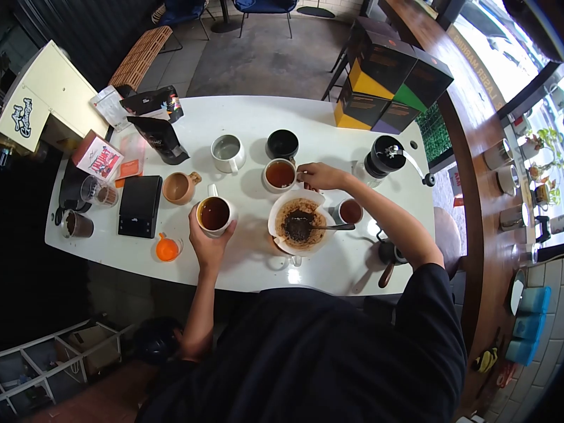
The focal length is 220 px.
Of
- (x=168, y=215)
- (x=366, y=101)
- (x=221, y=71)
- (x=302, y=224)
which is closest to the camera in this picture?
(x=302, y=224)

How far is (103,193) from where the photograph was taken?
48.8cm

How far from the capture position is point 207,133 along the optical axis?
60.9 centimetres

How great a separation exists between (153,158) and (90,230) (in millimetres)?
331

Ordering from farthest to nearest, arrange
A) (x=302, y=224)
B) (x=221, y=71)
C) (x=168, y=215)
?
1. (x=221, y=71)
2. (x=168, y=215)
3. (x=302, y=224)

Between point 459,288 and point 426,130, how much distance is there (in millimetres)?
1055

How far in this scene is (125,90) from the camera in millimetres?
1651

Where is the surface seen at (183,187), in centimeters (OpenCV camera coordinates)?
(-26.9, -6.5, 54.8)

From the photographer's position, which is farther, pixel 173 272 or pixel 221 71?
pixel 221 71

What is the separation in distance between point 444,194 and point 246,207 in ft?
6.92

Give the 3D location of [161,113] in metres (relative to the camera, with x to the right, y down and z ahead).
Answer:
(-0.368, -0.306, 0.547)

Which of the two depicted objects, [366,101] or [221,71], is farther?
[221,71]

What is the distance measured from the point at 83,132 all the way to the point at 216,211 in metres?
0.55

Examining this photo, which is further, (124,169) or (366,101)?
(124,169)

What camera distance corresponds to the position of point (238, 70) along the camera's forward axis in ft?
6.01

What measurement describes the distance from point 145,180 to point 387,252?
70.3 cm

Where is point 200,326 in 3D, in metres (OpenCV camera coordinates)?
(-0.169, 0.246, 0.392)

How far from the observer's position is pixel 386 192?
605 mm

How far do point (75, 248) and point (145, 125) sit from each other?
53.9cm

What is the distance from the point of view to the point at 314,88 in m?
1.81

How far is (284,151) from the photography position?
55.9 cm

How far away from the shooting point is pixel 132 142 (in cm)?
58.2

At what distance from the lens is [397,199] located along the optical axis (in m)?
0.60
